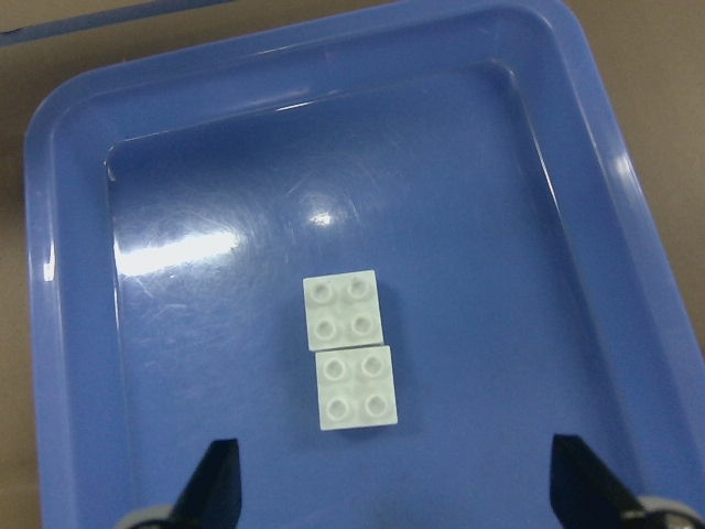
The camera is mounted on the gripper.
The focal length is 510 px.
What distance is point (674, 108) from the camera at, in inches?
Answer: about 10.0 inches
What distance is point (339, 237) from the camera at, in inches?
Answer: about 9.9 inches
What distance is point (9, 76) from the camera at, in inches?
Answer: about 11.4 inches
